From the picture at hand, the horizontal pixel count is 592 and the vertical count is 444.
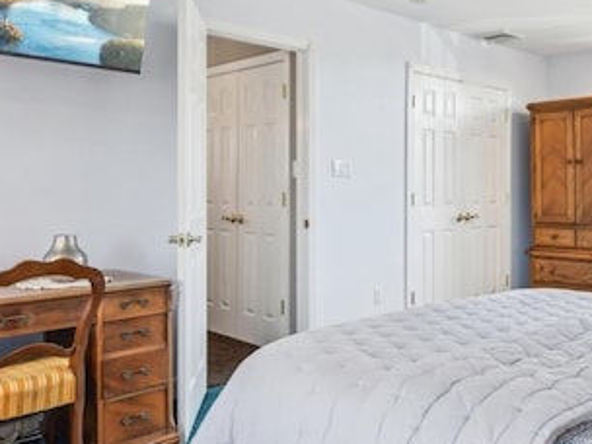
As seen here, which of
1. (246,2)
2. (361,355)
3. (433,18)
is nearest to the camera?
(361,355)

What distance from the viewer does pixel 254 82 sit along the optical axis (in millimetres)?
4920

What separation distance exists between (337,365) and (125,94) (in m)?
2.31

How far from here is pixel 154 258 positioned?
11.8ft

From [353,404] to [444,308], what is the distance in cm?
87

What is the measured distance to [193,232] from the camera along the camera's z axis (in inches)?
127

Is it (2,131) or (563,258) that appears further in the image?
(563,258)

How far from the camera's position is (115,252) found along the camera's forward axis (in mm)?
3468

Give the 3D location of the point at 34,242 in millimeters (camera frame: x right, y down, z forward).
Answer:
(-1194, 85, 3248)

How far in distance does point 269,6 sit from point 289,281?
192 centimetres

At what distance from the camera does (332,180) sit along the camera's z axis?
4269 millimetres

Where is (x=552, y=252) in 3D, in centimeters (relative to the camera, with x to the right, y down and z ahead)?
(221, 27, 511)

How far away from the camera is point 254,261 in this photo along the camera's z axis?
16.4 ft

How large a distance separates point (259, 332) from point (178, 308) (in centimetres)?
195

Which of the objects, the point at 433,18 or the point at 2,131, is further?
the point at 433,18

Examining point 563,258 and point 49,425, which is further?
point 563,258

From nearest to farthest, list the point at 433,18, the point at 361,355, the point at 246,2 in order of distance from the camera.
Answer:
the point at 361,355, the point at 246,2, the point at 433,18

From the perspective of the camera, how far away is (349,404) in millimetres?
1454

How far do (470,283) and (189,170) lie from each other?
9.65ft

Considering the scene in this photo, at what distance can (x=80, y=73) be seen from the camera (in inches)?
131

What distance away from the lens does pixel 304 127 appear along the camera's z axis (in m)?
4.17

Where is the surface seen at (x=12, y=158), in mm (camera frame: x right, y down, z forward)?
(-1264, -302, 3166)

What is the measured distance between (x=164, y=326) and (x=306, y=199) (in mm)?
1463
